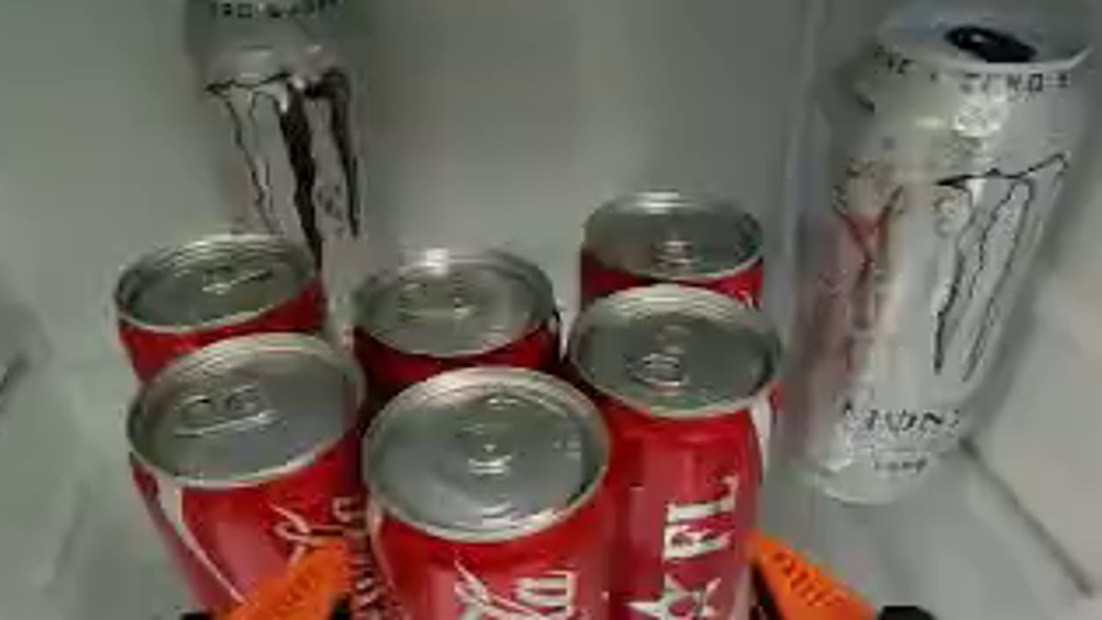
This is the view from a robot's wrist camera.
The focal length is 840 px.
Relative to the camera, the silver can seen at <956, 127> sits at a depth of 9 inches.
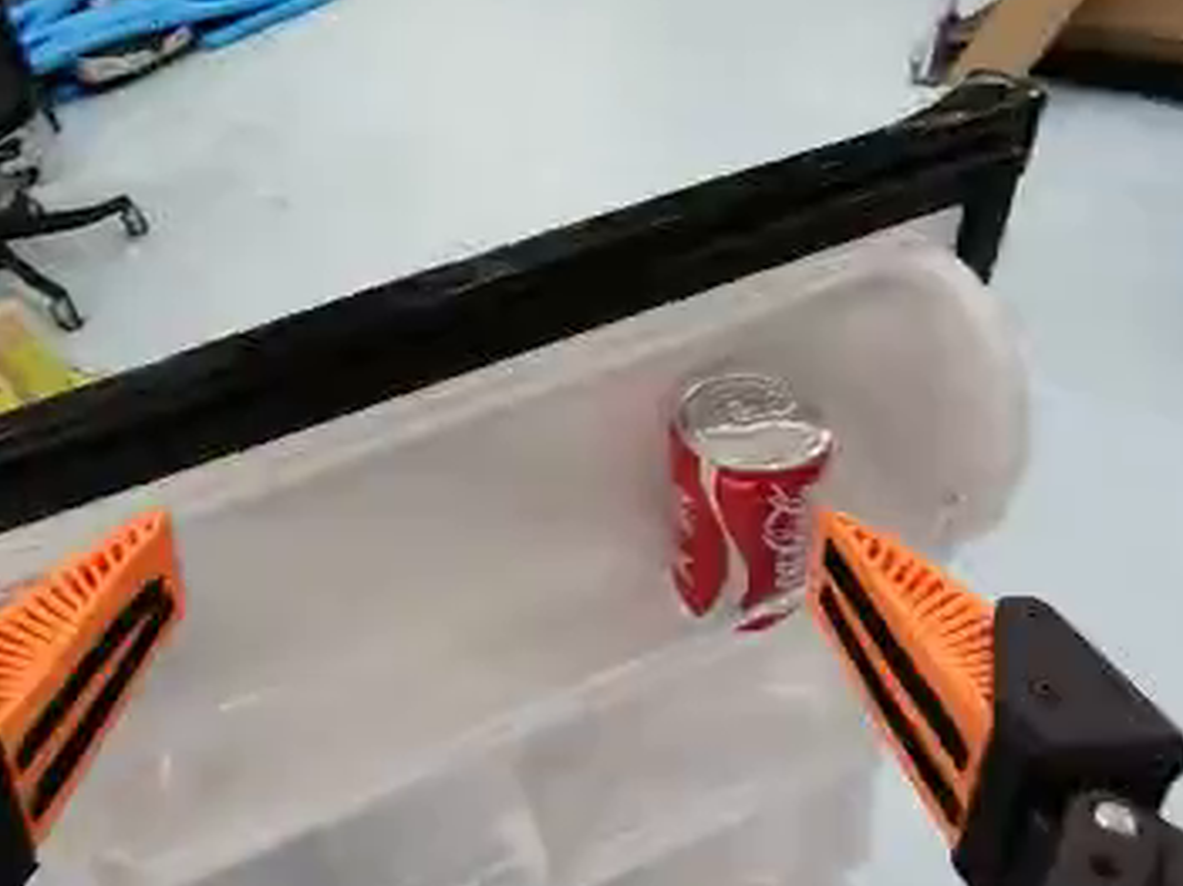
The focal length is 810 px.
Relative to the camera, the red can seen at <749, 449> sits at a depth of 11 inches.
